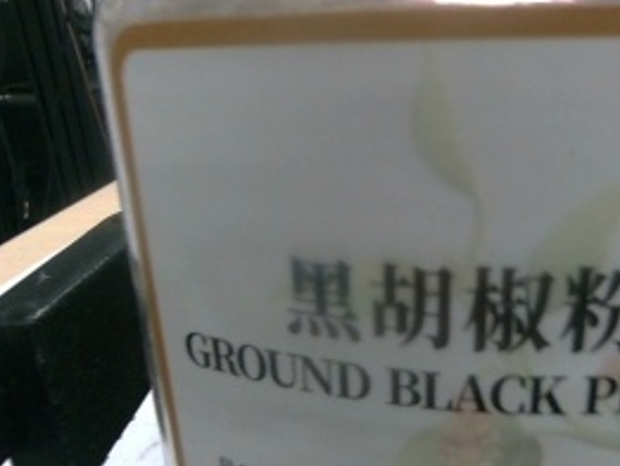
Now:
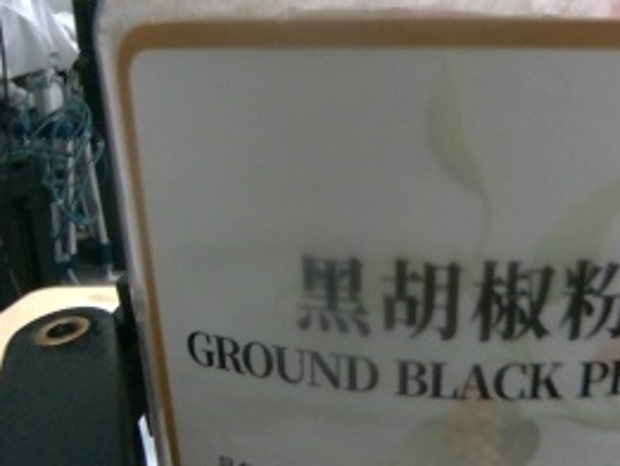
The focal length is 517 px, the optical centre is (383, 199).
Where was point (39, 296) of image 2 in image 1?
hidden
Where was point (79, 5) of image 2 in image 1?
out of view
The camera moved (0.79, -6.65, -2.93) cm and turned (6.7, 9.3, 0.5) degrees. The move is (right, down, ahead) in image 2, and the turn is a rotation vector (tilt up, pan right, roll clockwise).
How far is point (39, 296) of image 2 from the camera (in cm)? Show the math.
Match in image 1: hidden, so can't triangulate
Estimated depth ≈ 54.0 cm
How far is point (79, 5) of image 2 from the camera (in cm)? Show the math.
Match in image 1: out of view, so can't triangulate
Estimated depth ≈ 207.4 cm
